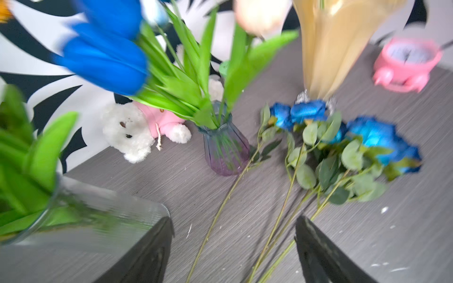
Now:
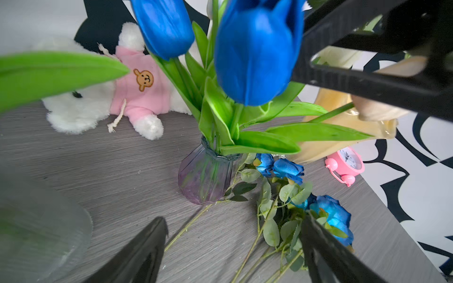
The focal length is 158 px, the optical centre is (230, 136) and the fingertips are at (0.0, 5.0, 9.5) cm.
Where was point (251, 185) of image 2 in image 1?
[277, 142]
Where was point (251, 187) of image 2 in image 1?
[275, 145]
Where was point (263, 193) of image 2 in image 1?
[288, 145]
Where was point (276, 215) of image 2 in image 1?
[308, 159]
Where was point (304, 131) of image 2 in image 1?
[238, 78]
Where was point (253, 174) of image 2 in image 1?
[271, 132]
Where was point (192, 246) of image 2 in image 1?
[237, 208]
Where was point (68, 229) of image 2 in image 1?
[150, 216]
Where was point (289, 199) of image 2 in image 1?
[318, 139]
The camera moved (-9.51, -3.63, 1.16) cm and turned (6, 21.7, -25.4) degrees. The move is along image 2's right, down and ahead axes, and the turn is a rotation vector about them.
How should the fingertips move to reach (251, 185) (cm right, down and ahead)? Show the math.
In image 1: (277, 142)
Lens distortion: small
Corrected for the turn = (277, 142) rotated by (-6, -21.7, 25.4) degrees = (207, 164)
Disparity in x = 207 - 251 = -44 px
Pixels from centre = 207 - 230 = -23 px
Depth = (focal length * move right - pixels from centre * move ahead) / disparity = (158 * (-9.51) - (-23) * 1.16) / (-44) = (-1502.58 - (-26.68)) / (-44) = -1475.9 / (-44) = 33.5 cm
Right of the camera ~ 4.5 cm
Down from the camera ~ 9.6 cm
From the fingertips = (right, down, depth) - fingertips = (4.5, 9.6, 33.5) - (0.0, 5.0, 9.5) = (4.5, 4.6, 24.0) cm
Would closing now pinch that exact spot? no
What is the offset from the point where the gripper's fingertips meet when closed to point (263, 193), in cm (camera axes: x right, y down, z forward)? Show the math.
In image 1: (288, 145)
Lens distortion: small
Corrected for the turn = (288, 145) rotated by (-6, -21.7, 25.4) degrees = (215, 171)
Disparity in x = 215 - 263 = -48 px
Pixels from centre = 215 - 230 = -15 px
Depth = (focal length * move right - pixels from centre * move ahead) / disparity = (158 * (-9.51) - (-15) * 1.16) / (-48) = (-1502.58 - (-17.4)) / (-48) = -1485.18 / (-48) = 30.9 cm
Right of the camera ~ 6.4 cm
Down from the camera ~ 10.5 cm
From the fingertips = (right, down, depth) - fingertips = (6.4, 10.5, 30.9) - (0.0, 5.0, 9.5) = (6.4, 5.5, 21.4) cm
Would closing now pinch that exact spot? no
